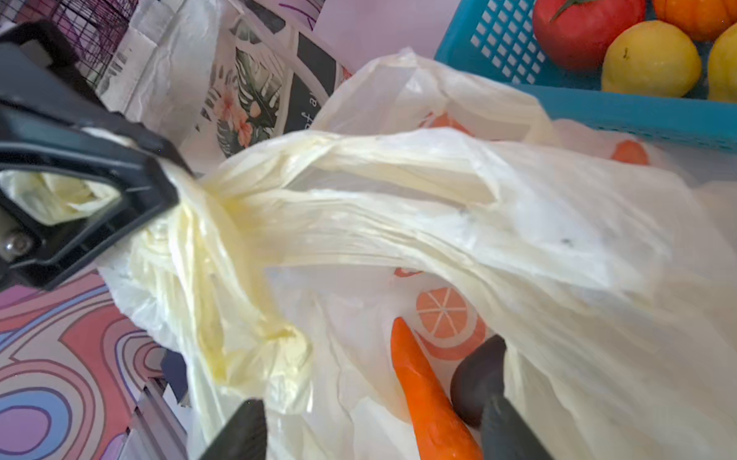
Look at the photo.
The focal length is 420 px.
How far is it from the spot at pixel [41, 96] over to the spot at pixel [651, 8]?
[A] 37.9 centimeters [B] 117.9 centimeters [C] 80.8 centimeters [D] 55.4 centimeters
A

For my depth test, please say which of the spot at pixel [220, 398] and the spot at pixel [705, 8] is the farther object.
[A] the spot at pixel [705, 8] [B] the spot at pixel [220, 398]
A

Which one is closer to the lens, the spot at pixel [131, 32] or the spot at pixel [651, 8], in this image?
[A] the spot at pixel [651, 8] [B] the spot at pixel [131, 32]
A

Which one is closer to the lens, the spot at pixel [672, 32] or the spot at pixel [78, 377], in this image?
[A] the spot at pixel [672, 32] [B] the spot at pixel [78, 377]
A

At what distance from the camera does the spot at pixel [41, 96] appear?
[A] 22.7 centimeters [B] 11.7 centimeters
B

how far the spot at pixel [78, 377] from the spot at pixel [672, 32]
[A] 38.8 centimeters [B] 79.9 centimeters [C] 55.6 centimeters
B

